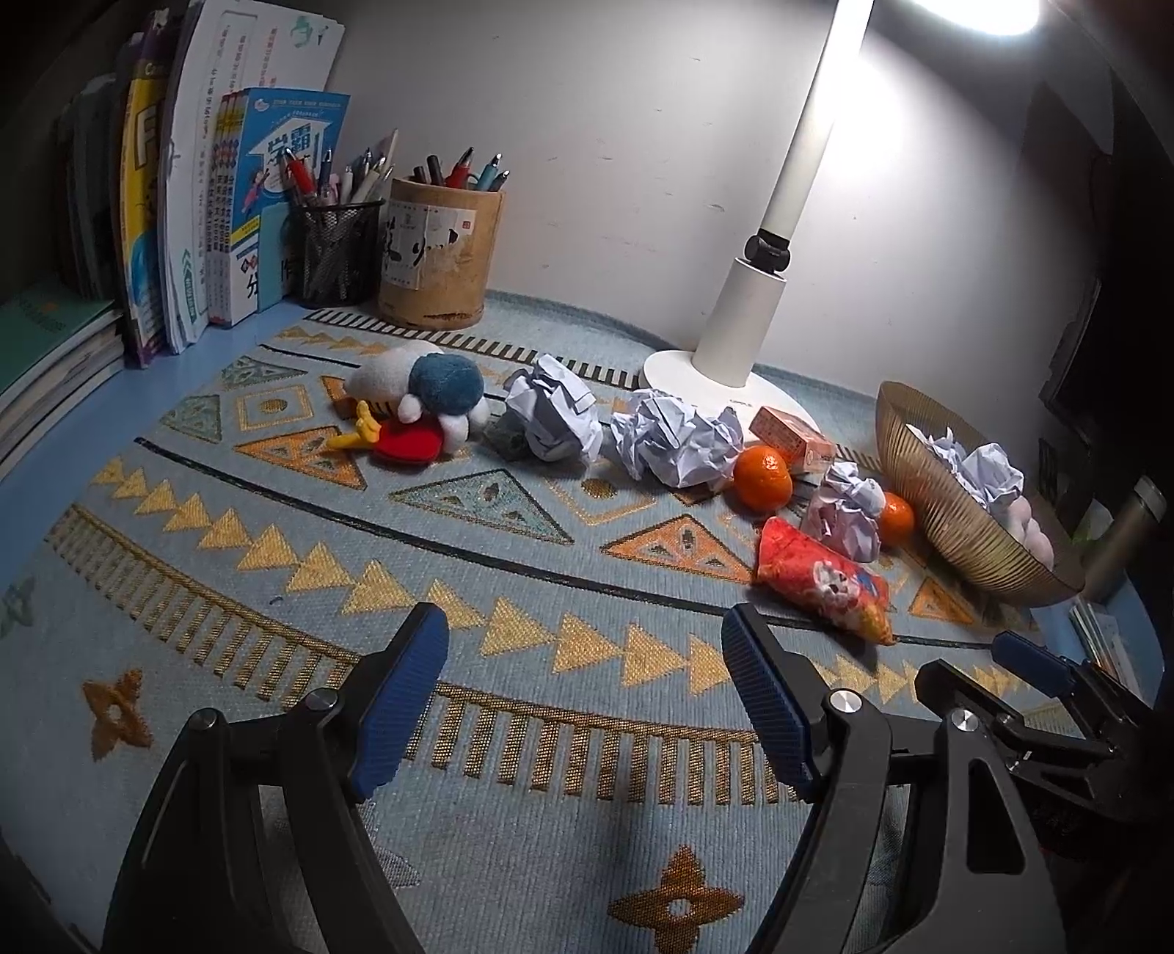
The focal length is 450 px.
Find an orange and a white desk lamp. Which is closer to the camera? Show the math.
Orange: at (764, 488), depth ≈ 23.7 cm
White desk lamp: at (711, 379), depth ≈ 35.0 cm
Compare the depths: 23.7 < 35.0
Closer to the camera: orange
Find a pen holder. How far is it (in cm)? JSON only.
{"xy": [438, 233], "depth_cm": 28.5}
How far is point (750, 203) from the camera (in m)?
0.323
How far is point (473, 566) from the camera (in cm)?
17.8
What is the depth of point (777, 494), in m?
0.237
